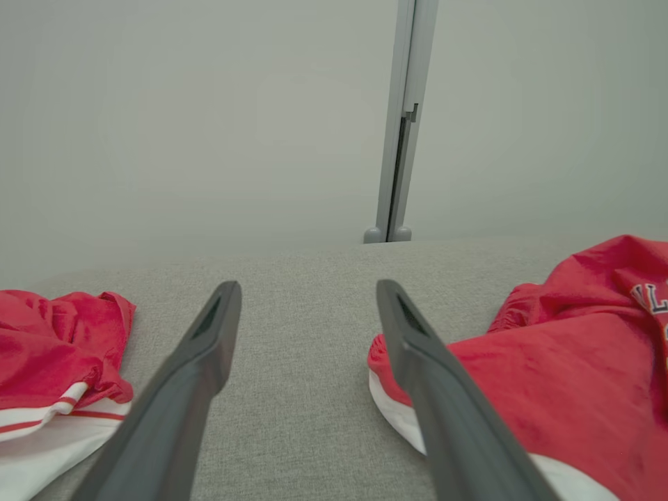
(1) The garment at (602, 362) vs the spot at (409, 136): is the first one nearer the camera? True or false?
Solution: True.
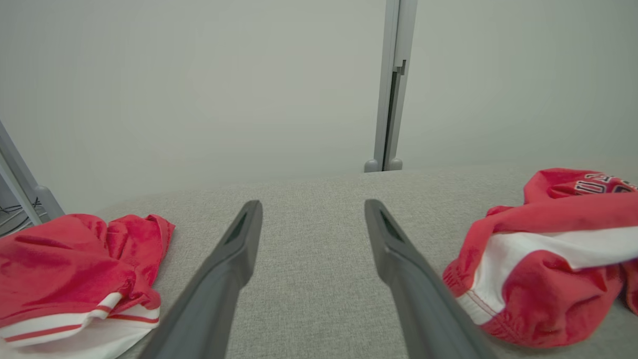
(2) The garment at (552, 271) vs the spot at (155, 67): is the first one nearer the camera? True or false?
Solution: True.
